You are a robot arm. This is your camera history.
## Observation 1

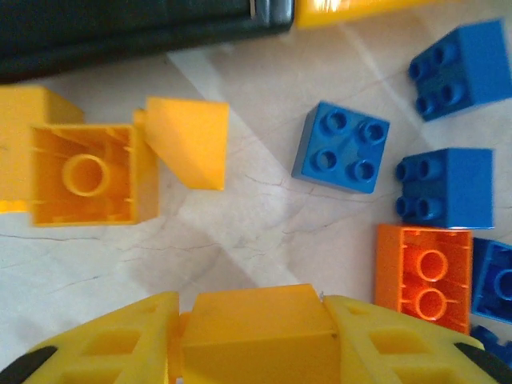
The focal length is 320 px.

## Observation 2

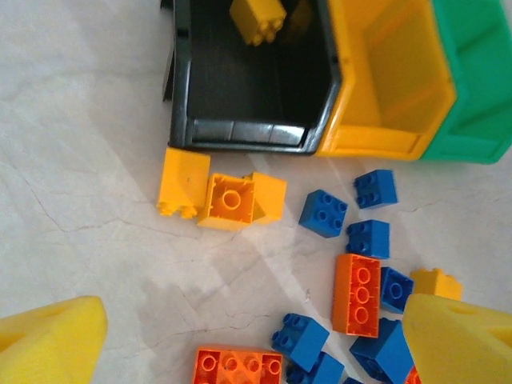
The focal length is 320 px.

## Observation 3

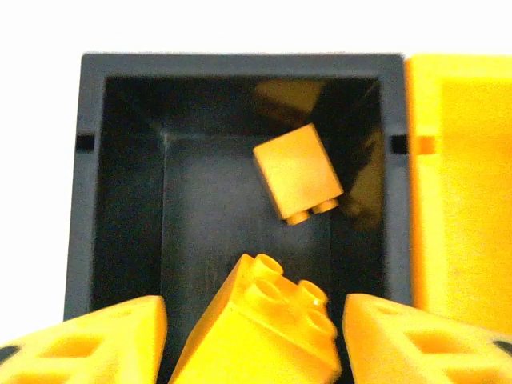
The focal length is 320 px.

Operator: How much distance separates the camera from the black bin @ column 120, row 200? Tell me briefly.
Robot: About 130 mm.
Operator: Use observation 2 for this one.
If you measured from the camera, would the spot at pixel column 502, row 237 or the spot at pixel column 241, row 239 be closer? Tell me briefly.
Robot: I'd say the spot at pixel column 241, row 239.
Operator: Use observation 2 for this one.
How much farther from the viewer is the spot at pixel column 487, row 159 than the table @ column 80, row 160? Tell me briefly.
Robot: The spot at pixel column 487, row 159 is 119 mm farther back.
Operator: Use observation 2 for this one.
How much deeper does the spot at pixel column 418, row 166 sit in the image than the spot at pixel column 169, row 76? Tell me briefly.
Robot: Around 125 mm, I think.
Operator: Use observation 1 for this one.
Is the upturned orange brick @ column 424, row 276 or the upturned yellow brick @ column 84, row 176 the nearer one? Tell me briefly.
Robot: That would be the upturned yellow brick.
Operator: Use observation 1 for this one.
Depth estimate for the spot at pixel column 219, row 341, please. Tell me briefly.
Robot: I'd estimate 76 mm.
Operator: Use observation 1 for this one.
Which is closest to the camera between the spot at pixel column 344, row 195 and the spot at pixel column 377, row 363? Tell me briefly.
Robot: the spot at pixel column 377, row 363
